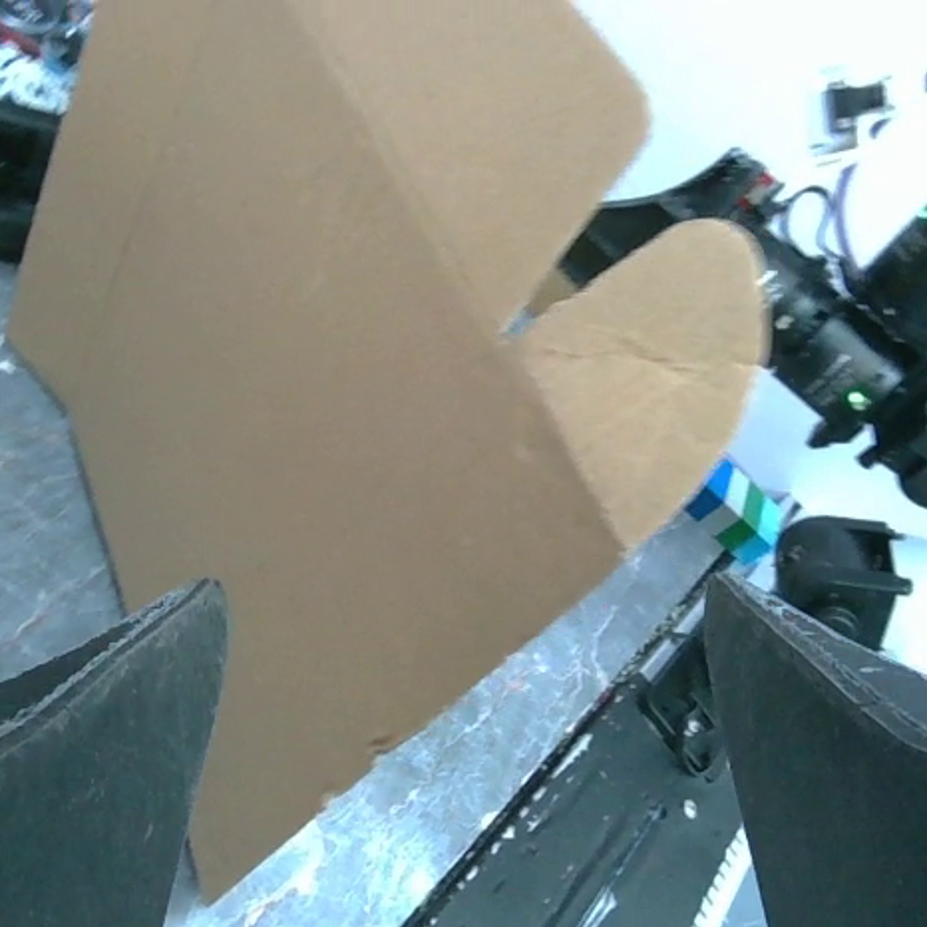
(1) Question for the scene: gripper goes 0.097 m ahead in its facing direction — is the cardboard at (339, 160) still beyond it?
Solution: yep
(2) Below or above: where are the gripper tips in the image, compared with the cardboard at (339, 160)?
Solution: below
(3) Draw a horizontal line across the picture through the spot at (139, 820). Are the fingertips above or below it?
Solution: above
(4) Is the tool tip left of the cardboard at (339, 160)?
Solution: nope
